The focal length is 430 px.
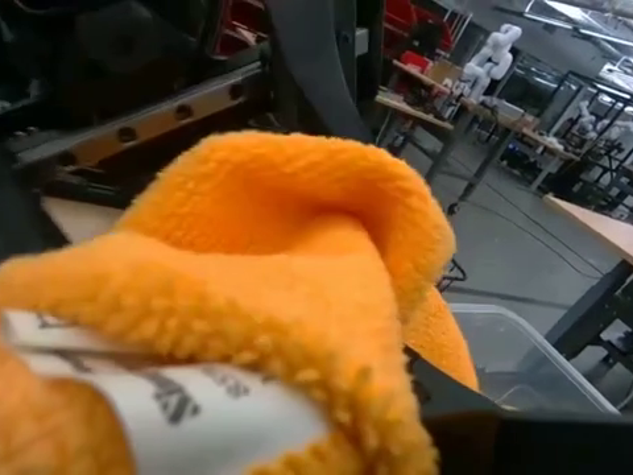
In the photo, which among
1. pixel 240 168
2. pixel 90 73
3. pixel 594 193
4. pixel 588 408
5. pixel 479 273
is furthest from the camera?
pixel 594 193

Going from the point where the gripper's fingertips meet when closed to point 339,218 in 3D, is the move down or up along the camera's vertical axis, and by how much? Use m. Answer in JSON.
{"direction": "up", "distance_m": 0.022}

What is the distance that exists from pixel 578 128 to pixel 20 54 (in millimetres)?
5585

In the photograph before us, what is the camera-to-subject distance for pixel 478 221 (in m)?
3.991

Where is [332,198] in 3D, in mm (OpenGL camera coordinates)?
(3, 7, -81)

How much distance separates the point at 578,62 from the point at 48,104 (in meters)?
5.601

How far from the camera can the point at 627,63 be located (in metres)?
4.479

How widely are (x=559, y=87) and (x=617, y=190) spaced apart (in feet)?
4.037

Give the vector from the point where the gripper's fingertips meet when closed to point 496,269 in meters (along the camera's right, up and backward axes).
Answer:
(1.328, -0.222, -3.154)

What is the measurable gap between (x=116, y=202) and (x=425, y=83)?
364.7cm

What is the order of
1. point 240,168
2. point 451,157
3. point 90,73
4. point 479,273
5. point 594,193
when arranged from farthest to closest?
point 594,193
point 451,157
point 479,273
point 90,73
point 240,168

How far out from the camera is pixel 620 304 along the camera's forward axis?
2191mm

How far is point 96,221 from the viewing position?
51.1cm

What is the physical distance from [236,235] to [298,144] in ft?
0.068

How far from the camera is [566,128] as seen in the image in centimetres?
482.4

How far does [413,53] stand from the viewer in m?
4.077

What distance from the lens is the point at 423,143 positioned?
397.6 cm

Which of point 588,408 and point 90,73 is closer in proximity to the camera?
point 90,73

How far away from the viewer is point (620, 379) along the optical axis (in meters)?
2.392

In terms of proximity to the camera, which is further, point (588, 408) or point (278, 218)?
point (588, 408)

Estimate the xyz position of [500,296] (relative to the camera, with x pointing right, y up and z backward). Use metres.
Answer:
(1.219, -0.392, -2.925)

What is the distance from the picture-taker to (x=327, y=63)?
0.395 feet

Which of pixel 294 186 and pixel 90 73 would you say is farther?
pixel 90 73

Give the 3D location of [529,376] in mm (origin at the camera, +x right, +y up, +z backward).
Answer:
(213, -140, -441)

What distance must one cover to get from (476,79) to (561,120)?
1965 mm

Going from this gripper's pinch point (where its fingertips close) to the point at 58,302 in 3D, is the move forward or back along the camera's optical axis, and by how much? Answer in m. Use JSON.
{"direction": "back", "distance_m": 0.059}

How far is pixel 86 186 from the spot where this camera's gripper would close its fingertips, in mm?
525
